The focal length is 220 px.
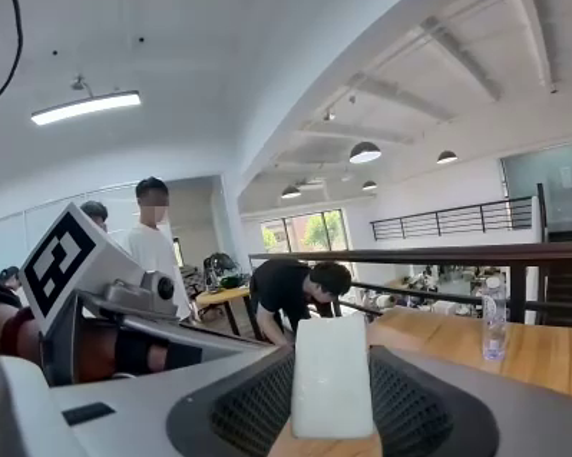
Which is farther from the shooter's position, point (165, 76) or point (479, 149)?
point (479, 149)

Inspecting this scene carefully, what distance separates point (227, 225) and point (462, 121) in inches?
234.94

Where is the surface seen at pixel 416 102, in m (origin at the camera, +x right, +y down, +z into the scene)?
(2.691, -2.845, 3.846)

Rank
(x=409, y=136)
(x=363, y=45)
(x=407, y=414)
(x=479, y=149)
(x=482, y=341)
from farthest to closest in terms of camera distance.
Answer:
1. (x=409, y=136)
2. (x=479, y=149)
3. (x=363, y=45)
4. (x=482, y=341)
5. (x=407, y=414)

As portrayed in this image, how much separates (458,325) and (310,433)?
786mm

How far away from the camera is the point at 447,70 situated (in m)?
2.779

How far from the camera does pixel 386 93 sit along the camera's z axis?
3.529 meters

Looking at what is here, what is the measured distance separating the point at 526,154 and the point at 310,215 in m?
5.930

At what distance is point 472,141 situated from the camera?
400.8 centimetres

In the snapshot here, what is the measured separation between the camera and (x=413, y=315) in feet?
2.408

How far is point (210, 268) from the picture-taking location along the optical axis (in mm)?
2507

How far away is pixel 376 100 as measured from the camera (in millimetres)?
3774

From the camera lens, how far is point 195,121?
3250mm

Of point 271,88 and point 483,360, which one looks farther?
point 271,88

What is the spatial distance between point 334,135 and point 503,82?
4.024 m

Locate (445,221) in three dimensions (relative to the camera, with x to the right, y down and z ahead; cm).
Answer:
(436.4, -27.3, 499.1)

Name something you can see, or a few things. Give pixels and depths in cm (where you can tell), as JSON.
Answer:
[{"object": "food", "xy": [330, 377], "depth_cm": 8.3}, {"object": "dark railing", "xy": [564, 255]}, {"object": "clear water bottle", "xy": [493, 304]}]

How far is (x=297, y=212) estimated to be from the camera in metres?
6.231
